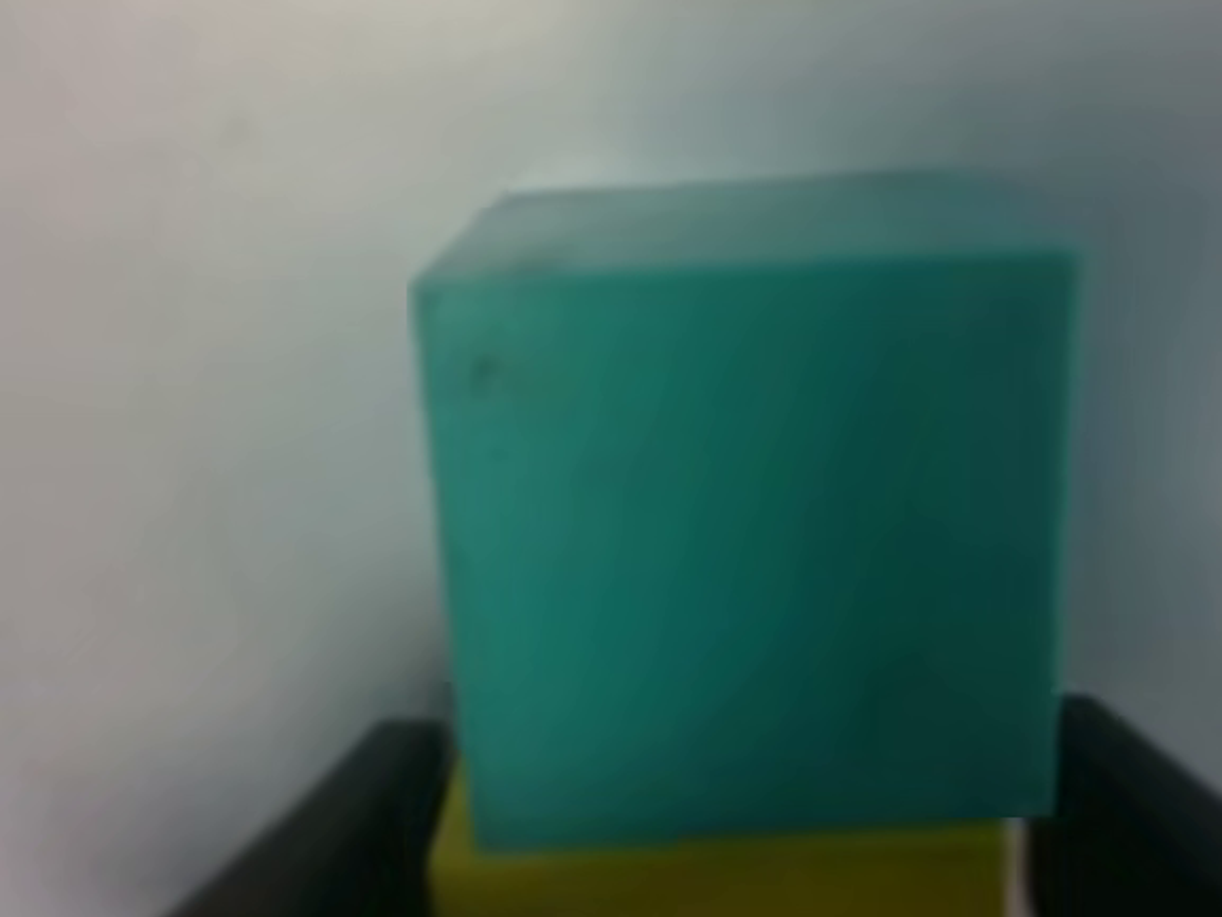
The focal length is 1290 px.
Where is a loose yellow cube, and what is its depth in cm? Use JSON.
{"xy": [719, 903], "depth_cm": 9.8}
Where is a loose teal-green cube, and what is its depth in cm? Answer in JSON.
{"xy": [742, 549], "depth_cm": 9.0}
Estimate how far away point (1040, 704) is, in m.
0.095
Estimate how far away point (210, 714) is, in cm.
13.9
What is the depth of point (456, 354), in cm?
8.5
